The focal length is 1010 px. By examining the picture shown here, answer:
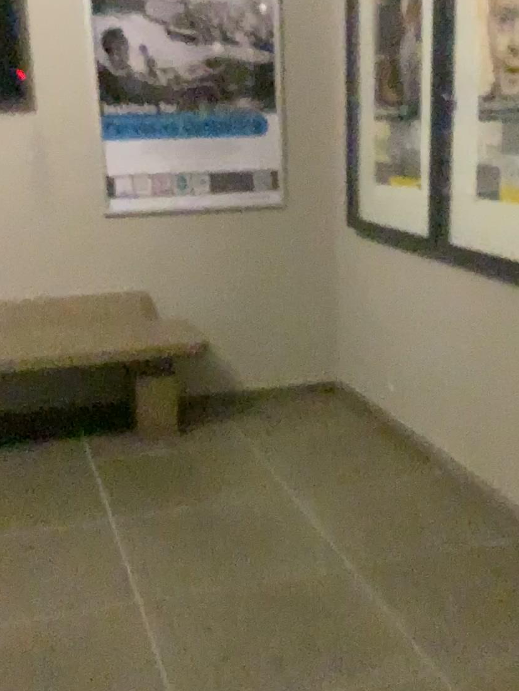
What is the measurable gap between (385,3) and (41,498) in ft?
7.91

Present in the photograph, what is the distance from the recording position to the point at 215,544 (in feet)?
11.2

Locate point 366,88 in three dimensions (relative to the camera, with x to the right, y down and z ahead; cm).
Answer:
(47, -112, 449)

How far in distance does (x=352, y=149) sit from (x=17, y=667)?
114 inches

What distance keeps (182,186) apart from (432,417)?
5.45ft

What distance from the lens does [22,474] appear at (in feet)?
13.6

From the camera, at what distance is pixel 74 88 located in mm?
4629

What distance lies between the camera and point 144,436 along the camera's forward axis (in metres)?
4.48

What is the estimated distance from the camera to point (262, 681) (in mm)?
2581

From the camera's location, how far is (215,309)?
497cm

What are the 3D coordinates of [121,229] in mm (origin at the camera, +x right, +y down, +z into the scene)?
(-640, -537, 4795)

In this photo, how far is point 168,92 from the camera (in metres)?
4.73

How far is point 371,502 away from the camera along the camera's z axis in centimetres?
369

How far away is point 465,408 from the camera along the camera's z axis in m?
3.81

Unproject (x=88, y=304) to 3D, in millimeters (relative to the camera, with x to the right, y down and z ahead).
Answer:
(-800, -188, 4805)

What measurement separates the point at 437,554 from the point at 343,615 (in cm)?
51
